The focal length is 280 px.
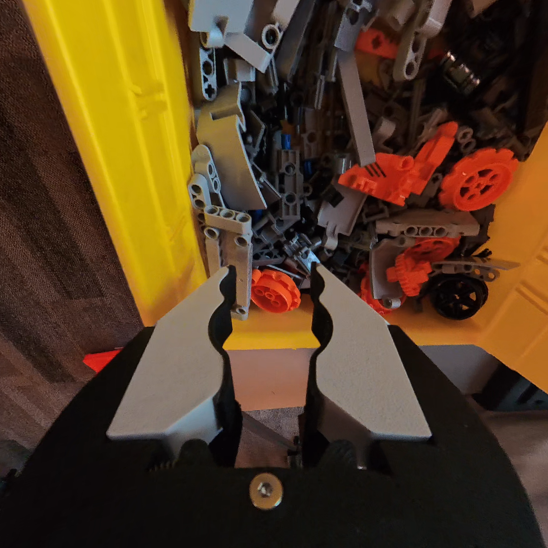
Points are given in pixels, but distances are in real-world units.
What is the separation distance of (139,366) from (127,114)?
7.5 cm

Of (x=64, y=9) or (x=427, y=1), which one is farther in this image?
(x=427, y=1)

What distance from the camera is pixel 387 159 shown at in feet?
0.52

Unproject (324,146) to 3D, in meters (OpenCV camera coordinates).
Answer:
(0.028, -0.070, 0.163)

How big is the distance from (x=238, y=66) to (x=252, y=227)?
0.07m

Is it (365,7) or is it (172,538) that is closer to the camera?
(172,538)

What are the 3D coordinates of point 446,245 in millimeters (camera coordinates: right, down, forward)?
(114, -18, 189)

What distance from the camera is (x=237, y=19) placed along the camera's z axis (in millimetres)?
117

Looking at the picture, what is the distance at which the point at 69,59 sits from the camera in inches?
2.68

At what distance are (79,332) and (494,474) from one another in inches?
57.25

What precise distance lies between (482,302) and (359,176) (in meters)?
0.12

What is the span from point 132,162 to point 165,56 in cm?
4.9

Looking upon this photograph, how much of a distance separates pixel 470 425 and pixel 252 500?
0.167 feet

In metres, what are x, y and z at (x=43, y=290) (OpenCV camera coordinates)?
(-0.869, 0.065, 1.071)

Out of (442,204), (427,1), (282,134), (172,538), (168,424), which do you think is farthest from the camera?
(442,204)

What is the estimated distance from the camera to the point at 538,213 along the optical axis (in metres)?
0.16

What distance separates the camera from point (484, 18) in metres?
0.13

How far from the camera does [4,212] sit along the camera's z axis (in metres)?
0.90

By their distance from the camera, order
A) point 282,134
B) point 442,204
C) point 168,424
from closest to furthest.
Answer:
point 168,424, point 282,134, point 442,204

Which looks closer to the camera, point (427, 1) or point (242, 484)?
point (242, 484)

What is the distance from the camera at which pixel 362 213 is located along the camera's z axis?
175mm

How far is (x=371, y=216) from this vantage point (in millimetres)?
174

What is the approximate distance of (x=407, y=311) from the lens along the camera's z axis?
211 mm
